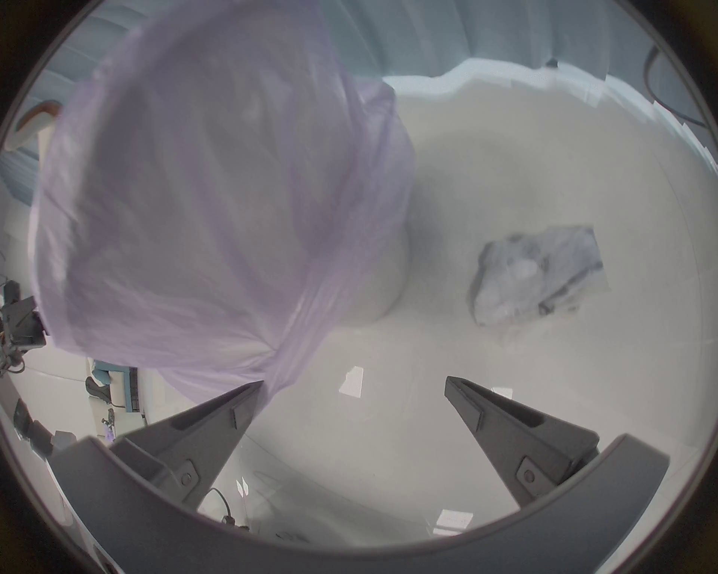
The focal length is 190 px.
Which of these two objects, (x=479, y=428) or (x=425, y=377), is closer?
(x=479, y=428)

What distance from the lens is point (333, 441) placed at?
207 mm

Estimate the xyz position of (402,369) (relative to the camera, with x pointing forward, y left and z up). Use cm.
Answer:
(19.5, -4.7, -8.7)

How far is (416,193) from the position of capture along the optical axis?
236mm

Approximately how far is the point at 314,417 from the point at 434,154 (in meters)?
0.407

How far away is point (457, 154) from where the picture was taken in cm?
21.8

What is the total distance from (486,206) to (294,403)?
364mm

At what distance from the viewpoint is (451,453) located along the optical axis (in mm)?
145

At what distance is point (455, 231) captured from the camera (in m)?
0.202

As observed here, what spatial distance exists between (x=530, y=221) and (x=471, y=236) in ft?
0.235

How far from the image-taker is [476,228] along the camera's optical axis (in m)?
0.190

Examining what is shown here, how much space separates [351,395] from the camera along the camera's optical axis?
0.214 meters

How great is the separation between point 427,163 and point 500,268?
7.37 inches

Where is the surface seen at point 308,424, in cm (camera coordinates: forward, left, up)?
(23.1, 6.9, -19.2)

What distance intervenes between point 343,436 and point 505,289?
24.1cm

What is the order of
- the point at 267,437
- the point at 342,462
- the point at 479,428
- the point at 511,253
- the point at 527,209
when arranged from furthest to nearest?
the point at 267,437
the point at 342,462
the point at 527,209
the point at 511,253
the point at 479,428

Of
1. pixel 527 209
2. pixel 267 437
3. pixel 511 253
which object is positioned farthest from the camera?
pixel 267 437

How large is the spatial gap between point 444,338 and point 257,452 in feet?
1.285

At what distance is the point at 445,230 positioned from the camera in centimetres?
20.8

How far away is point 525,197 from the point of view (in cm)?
16.6

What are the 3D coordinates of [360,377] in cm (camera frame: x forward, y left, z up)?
(21.5, -0.2, -10.5)

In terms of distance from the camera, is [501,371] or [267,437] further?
[267,437]

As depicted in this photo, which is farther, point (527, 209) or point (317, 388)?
point (317, 388)
